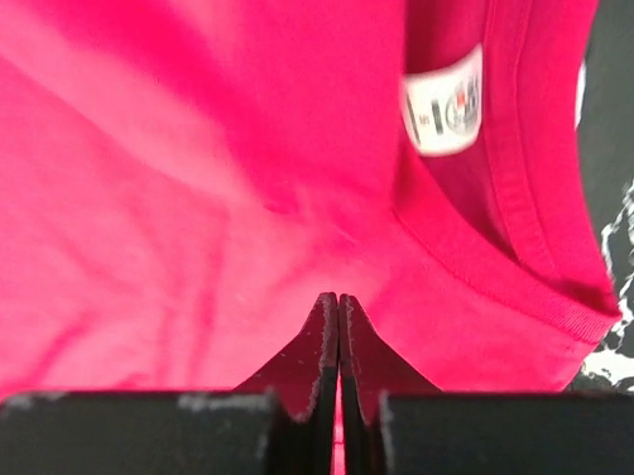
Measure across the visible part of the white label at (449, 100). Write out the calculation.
Real size ≈ 2.5 cm
Edges: (403, 100), (481, 100)
Apparent size = 481 - 403 = 78 px
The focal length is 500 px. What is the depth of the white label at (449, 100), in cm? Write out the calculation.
Depth = focal length × real size / apparent size = 500 × 2.5 / 78 = 16.0 cm
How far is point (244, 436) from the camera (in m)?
0.03
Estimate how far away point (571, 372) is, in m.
0.20
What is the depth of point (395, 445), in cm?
3.2
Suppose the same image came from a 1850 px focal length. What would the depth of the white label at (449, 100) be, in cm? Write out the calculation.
Depth = focal length × real size / apparent size = 1850 × 2.5 / 78 = 59.3 cm
